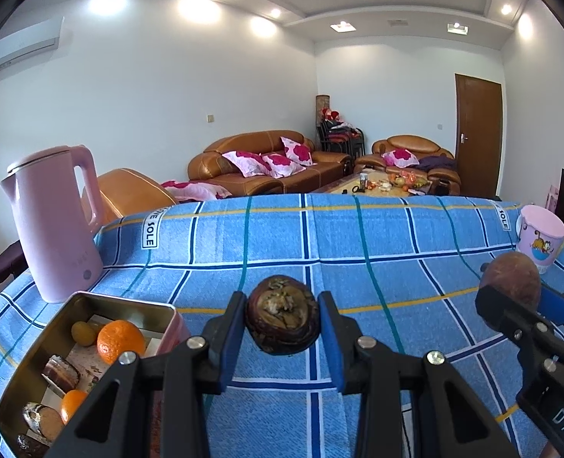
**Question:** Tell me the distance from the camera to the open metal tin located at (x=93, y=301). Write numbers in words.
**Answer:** One hundred eighty millimetres

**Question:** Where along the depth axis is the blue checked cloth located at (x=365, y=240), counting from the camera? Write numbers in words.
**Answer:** Two hundred ninety-seven millimetres

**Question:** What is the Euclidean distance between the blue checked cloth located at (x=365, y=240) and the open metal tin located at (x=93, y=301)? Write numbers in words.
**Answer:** Three hundred thirty-six millimetres

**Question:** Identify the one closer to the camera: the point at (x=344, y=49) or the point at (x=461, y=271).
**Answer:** The point at (x=461, y=271)

